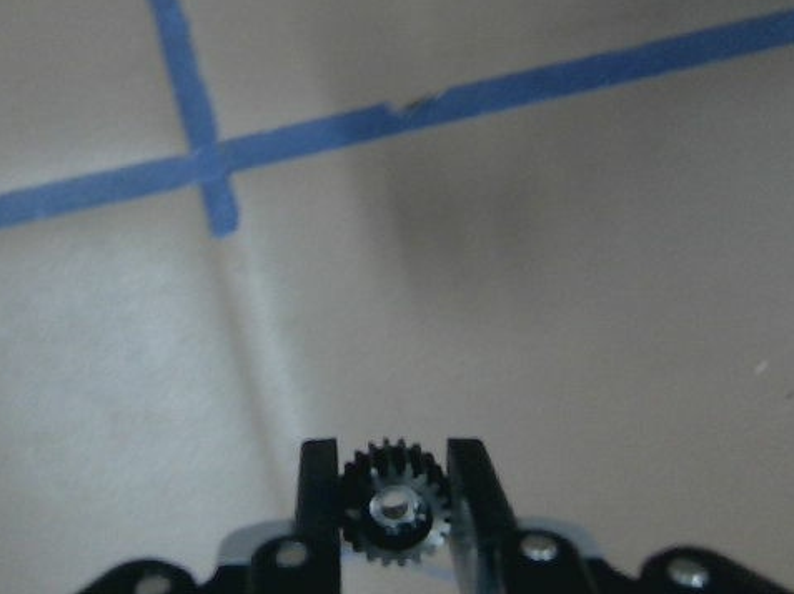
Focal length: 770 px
What width must the gripper clear to close on the small toothed gear?
0.018 metres
So how far away from us is the small toothed gear in this picture?
0.137 metres
